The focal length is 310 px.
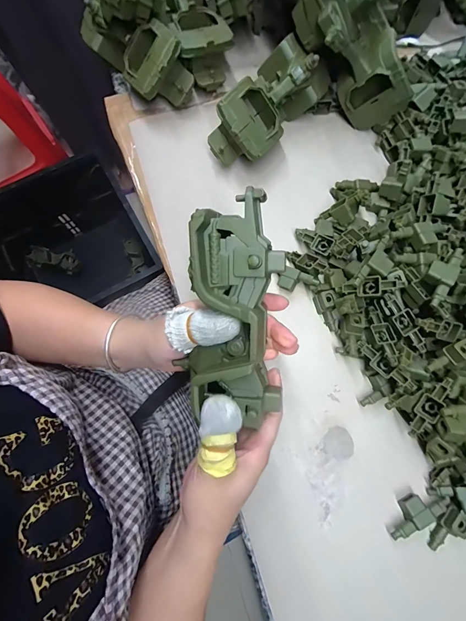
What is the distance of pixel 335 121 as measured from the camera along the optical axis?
0.454m

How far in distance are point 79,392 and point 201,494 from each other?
0.691ft

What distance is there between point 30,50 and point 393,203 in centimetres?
152.5

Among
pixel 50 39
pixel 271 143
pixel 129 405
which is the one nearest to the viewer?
pixel 271 143

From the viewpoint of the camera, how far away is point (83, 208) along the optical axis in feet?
3.570

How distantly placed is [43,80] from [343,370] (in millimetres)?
1698

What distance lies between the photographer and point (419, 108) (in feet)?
1.366

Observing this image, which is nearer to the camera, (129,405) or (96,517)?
(96,517)

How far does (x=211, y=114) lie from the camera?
445mm

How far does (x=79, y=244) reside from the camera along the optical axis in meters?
1.113

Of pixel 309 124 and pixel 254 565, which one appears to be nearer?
pixel 254 565

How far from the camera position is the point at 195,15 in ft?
1.346

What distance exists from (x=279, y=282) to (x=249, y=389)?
0.164 meters

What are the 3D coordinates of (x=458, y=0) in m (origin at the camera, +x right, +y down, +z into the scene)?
(0.345, -0.474, 0.475)

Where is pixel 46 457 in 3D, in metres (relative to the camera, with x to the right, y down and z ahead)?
(-0.141, 0.112, 0.232)

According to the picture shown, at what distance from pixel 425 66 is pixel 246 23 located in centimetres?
27.8

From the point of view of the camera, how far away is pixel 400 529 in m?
0.305

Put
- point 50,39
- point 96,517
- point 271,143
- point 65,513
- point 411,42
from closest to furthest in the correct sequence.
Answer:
point 65,513 → point 96,517 → point 271,143 → point 411,42 → point 50,39

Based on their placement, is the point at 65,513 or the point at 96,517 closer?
the point at 65,513

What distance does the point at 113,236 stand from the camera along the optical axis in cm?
109.4

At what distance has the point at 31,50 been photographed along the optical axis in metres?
1.185

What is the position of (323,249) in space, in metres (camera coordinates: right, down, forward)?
(0.111, -0.074, 0.378)

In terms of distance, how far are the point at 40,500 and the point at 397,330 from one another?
1.126 feet
